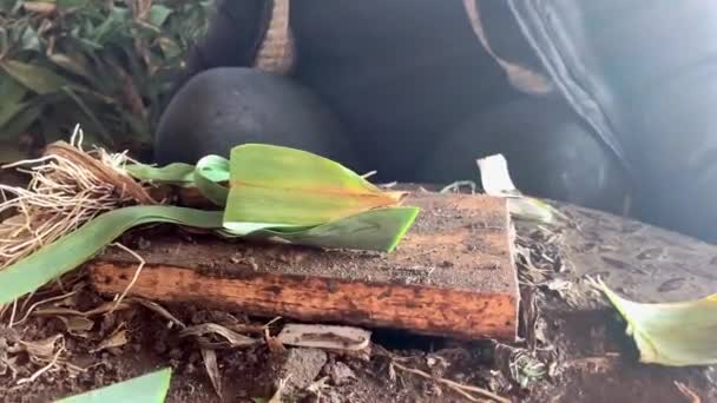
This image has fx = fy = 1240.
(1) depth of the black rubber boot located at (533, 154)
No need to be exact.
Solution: 29 inches
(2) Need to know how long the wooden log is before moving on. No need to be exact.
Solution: 7 inches
